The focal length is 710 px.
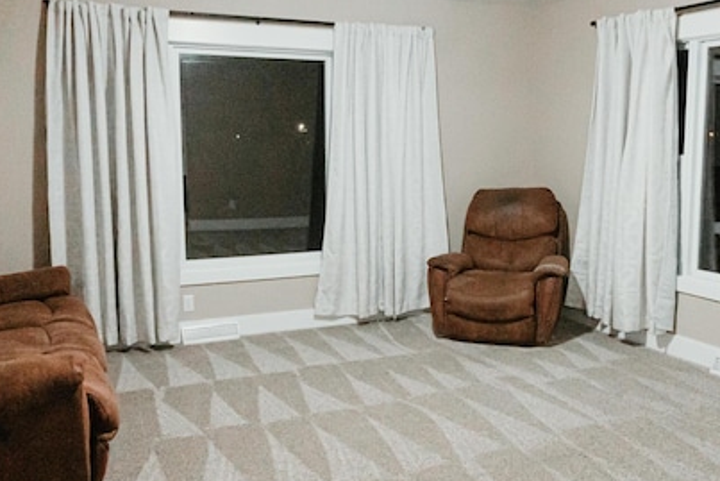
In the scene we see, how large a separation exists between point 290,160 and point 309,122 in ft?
1.08

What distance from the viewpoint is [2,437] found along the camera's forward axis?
2.53 m

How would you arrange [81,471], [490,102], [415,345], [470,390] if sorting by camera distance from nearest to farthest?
[81,471], [470,390], [415,345], [490,102]

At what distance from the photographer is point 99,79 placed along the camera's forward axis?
14.4 ft

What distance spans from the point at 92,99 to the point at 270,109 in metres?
1.31

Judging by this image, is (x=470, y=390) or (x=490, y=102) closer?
(x=470, y=390)

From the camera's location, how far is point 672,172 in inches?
167

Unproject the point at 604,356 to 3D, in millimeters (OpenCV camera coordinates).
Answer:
(1549, 736, 4333)

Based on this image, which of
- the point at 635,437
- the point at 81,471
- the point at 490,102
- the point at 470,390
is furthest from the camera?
the point at 490,102

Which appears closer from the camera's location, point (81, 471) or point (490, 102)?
point (81, 471)

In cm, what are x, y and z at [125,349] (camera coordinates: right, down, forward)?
(-147, 69, 468)

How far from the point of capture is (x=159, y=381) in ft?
13.5

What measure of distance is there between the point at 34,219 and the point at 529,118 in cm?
361

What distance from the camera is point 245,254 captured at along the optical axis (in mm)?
5136

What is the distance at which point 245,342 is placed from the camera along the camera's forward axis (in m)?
4.84

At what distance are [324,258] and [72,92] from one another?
1889mm

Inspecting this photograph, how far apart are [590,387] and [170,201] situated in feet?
9.28

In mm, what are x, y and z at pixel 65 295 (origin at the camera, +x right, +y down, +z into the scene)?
(-1657, 314, 4223)

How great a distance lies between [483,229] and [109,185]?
2.54 meters

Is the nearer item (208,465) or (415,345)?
(208,465)

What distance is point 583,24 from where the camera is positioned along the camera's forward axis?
498 cm

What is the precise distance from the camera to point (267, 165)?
5429 mm

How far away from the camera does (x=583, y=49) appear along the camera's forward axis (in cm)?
500
